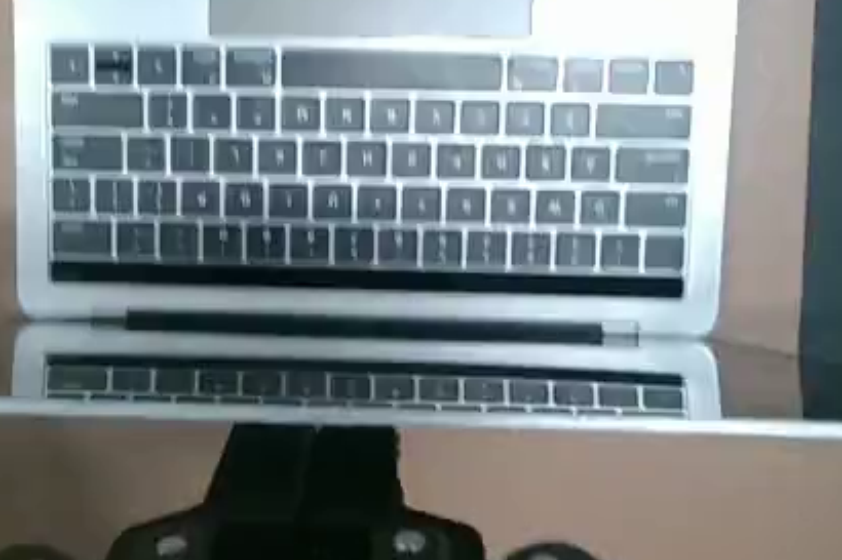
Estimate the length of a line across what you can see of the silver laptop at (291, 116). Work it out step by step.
True span ≈ 30.3 cm
Edges: (17, 115), (728, 119)
Span in pixels = √((728 - 17)² + (119 - 115)²) = 711 px
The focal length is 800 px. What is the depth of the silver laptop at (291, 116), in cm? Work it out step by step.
Distance from the camera = focal length · true span / span in pixels = 800 · 30.3 / 711 = 34.1 cm
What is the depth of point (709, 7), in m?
0.329
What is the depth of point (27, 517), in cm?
36.4
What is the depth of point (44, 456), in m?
0.361
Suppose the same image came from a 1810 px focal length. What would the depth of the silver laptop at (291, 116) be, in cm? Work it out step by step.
Distance from the camera = focal length · true span / span in pixels = 1810 · 30.3 / 711 = 77.1 cm
